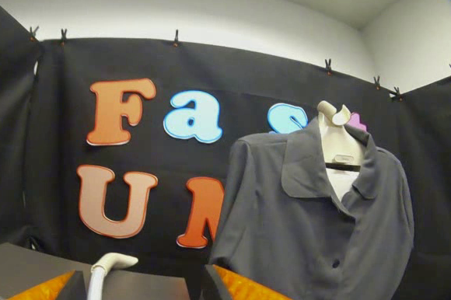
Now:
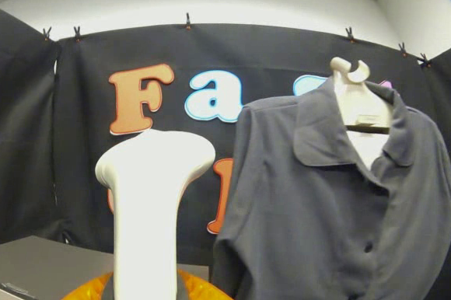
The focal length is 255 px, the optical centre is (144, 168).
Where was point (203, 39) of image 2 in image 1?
[188, 58]
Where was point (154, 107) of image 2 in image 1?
[133, 121]
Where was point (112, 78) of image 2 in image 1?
[94, 87]
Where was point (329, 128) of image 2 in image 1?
[311, 166]
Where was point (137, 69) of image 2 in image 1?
[120, 81]
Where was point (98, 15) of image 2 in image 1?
[85, 20]
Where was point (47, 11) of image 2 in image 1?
[34, 8]
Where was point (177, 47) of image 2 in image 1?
[162, 63]
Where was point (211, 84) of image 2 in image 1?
[191, 104]
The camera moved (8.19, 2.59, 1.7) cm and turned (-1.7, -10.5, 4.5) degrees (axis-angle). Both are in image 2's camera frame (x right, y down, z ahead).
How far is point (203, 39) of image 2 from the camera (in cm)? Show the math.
Same point in image 1: (188, 58)
Lens distortion: too large to triangulate
Depth: about 98.8 cm
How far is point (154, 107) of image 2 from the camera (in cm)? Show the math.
Same point in image 1: (133, 121)
Lens distortion: too large to triangulate
Depth: about 102.4 cm
